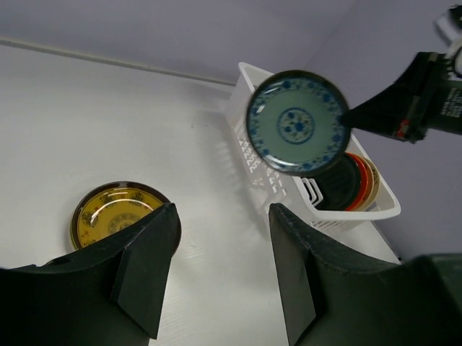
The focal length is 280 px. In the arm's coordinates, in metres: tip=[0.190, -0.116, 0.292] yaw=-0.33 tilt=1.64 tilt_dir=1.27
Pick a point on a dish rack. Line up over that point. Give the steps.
Dish rack: at (271, 187)
Going straight down, the gripper lands at: (113, 336)
Gap right in the picture ≈ 0.212 m
Gap up in the picture ≈ 0.272 m
Picture right, in the arm's axes = (cos(yaw), sin(yaw)) = (cos(-0.33), sin(-0.33)) = (0.946, -0.324)
Picture up, in the arm's axes = (-sin(yaw), cos(yaw)) = (0.324, 0.946)
Move = gap right × picture right + gap up × picture up = 0.212 × (0.946, -0.324) + 0.272 × (0.324, 0.946) = (0.289, 0.189) m
New position = tip + move = (0.190, -0.116) + (0.289, 0.189) = (0.479, 0.073) m
Length of the move = √(0.289² + 0.189²) = 0.345 m
Lined up before the move (within 0.02 m)? 0.345 ≥ 0.02, so no
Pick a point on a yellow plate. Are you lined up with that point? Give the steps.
Yellow plate: at (116, 205)
Going straight down, the gripper lands at: (113, 336)
Gap right in the picture ≈ -0.045 m
Gap up in the picture ≈ 0.171 m
Picture right, in the arm's axes = (cos(yaw), sin(yaw)) = (cos(-0.33), sin(-0.33)) = (0.946, -0.324)
Picture up, in the arm's axes = (-sin(yaw), cos(yaw)) = (0.324, 0.946)
Move = gap right × picture right + gap up × picture up = -0.045 × (0.946, -0.324) + 0.171 × (0.324, 0.946) = (0.013, 0.176) m
New position = tip + move = (0.190, -0.116) + (0.013, 0.176) = (0.203, 0.060) m
Length of the move = √(0.013² + 0.176²) = 0.176 m
Lined up (within 0.02 m)? 0.176 ≥ 0.02, so no
